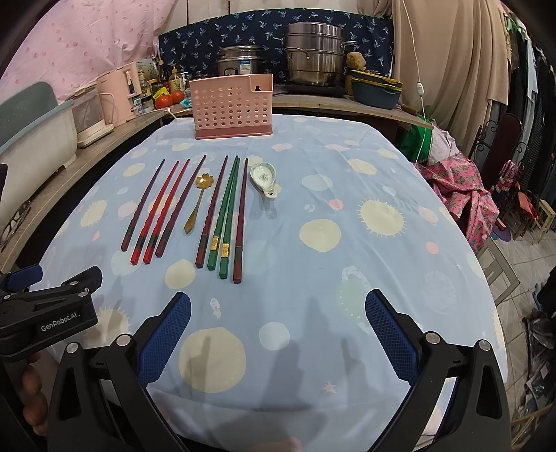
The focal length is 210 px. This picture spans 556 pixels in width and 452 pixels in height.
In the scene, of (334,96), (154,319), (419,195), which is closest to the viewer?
(154,319)

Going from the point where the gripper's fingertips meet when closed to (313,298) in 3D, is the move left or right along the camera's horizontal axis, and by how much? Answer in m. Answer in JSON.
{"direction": "right", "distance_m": 0.029}

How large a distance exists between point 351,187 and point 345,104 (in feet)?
1.97

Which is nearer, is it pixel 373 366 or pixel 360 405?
pixel 360 405

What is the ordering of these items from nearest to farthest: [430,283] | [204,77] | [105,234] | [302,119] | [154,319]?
[154,319]
[430,283]
[105,234]
[302,119]
[204,77]

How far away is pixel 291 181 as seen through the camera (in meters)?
0.31

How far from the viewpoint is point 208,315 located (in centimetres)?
16.5

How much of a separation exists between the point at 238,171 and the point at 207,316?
23.6 centimetres

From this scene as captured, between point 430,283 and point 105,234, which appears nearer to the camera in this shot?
point 430,283

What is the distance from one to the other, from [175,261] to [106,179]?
0.33m

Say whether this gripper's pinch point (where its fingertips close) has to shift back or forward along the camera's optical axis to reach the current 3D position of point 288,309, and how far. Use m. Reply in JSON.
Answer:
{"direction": "forward", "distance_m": 0.042}

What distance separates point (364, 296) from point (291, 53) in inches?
38.77

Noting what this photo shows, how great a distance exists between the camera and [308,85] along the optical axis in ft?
2.54

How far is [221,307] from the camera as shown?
17.1 centimetres

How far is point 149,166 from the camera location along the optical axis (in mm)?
361

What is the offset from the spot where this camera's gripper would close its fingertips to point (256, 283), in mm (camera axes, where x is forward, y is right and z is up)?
(60, -21, -8)

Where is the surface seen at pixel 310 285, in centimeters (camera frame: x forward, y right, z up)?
(18.9, 2.8, -4.7)

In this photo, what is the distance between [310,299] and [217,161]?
0.29 metres

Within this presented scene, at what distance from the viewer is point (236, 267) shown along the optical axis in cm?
19.9

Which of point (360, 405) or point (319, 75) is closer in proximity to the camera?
point (360, 405)

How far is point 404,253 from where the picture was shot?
213 mm

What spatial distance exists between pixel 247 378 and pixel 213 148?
0.40 m

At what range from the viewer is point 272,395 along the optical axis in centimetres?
12.0

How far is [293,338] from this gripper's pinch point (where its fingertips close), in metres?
0.05

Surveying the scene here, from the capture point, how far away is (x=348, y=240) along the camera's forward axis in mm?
227

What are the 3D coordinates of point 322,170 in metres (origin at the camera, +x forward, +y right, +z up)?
(0.332, 0.069, 0.101)

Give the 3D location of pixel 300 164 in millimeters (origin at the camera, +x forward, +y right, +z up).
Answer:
(343, 35, 114)
